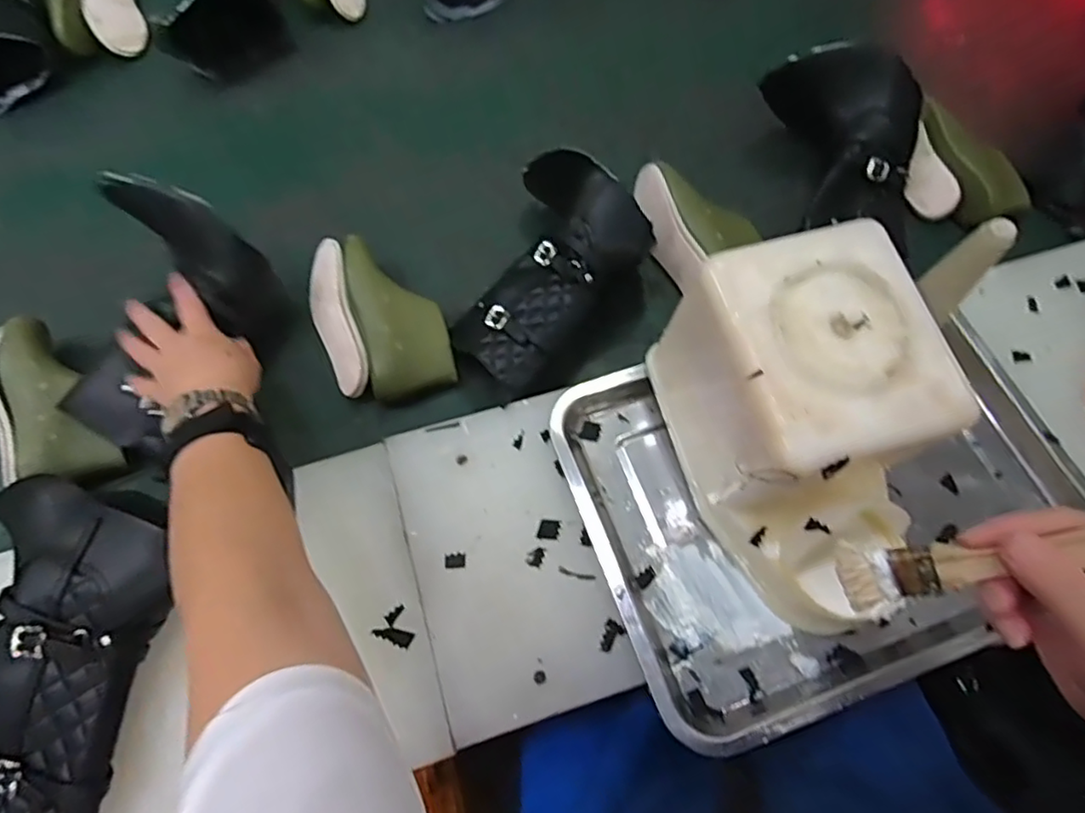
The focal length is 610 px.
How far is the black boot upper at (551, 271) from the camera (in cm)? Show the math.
Edges: (608, 170), (459, 353)
True size ≈ 22.4 cm
Size in pixels = √((608 - 459)² + (353 - 170)²) = 236 px
Distance = focal length × true size / size in pixels = 610 × 22.4 / 236 = 57.9 cm
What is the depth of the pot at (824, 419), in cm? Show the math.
Edges: (684, 291), (860, 620)
True size ≈ 25.9 cm
Size in pixels = √((860 - 684)² + (620 - 291)²) = 373 px
Distance = focal length × true size / size in pixels = 610 × 25.9 / 373 = 42.4 cm
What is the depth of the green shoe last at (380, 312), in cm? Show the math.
Edges: (351, 234), (401, 399)
True size ≈ 16.7 cm
Size in pixels = √((401 - 351)² + (399 - 234)²) = 172 px
Distance = focal length × true size / size in pixels = 610 × 16.7 / 172 = 59.2 cm
